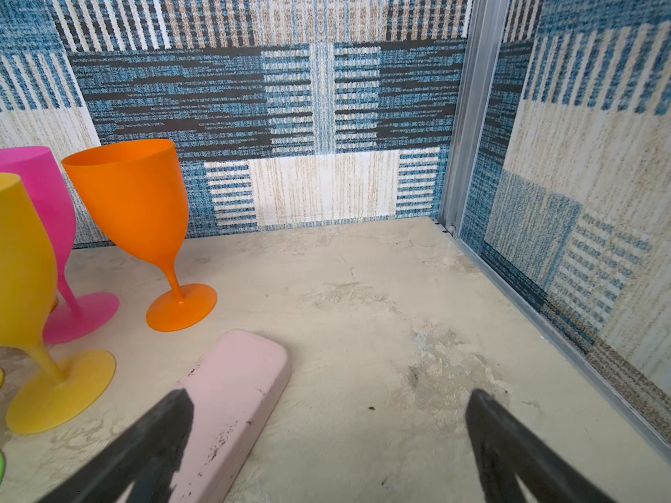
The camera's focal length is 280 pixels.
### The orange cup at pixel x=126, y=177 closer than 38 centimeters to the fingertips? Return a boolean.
True

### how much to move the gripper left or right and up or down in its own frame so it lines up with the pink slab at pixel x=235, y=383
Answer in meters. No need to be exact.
To line the gripper up with the pink slab at pixel x=235, y=383 in its own frame, it should move 0.07 meters to the left and 0.10 meters down.

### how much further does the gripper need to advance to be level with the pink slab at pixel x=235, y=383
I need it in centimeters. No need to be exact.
Around 9 centimeters forward.

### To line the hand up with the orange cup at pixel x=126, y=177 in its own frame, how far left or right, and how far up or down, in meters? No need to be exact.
Go 0.16 meters to the left and 0.04 meters up.

